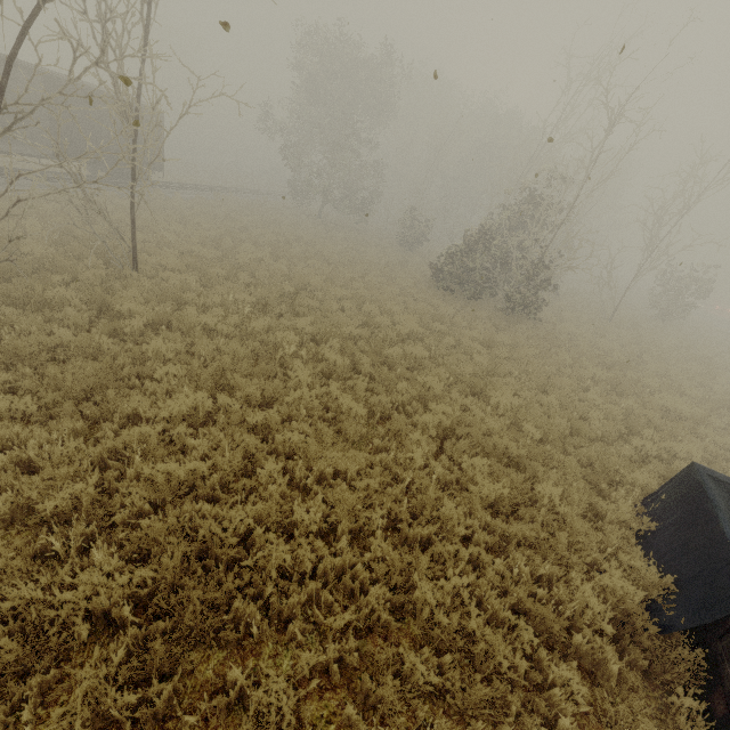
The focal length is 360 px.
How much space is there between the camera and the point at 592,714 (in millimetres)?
3992

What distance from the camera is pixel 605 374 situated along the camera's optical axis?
1301 centimetres

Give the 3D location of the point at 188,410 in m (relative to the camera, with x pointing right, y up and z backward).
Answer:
(-2.88, -0.74, -5.97)

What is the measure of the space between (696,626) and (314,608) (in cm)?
485

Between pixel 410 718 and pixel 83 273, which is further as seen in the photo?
pixel 83 273

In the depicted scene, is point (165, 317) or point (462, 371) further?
point (462, 371)

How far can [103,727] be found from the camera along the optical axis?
121 inches

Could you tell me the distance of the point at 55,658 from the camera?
11.1 feet

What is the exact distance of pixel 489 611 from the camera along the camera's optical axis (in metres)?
4.42

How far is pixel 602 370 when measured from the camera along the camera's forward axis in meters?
13.6

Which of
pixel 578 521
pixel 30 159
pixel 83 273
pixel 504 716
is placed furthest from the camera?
pixel 30 159

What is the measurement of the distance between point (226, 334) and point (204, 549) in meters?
6.20

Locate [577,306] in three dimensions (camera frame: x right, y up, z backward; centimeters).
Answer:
(1511, 417, -2592)

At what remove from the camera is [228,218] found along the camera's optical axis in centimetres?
2338

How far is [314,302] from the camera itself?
1195 centimetres

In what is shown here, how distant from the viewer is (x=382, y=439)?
7371 mm

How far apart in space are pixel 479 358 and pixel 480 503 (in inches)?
232

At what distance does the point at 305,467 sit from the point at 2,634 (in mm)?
3606

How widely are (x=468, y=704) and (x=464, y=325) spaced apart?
12.9 metres

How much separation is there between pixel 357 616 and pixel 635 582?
3825 millimetres

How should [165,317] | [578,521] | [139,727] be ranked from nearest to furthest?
1. [139,727]
2. [578,521]
3. [165,317]

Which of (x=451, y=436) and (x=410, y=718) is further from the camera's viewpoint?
(x=451, y=436)
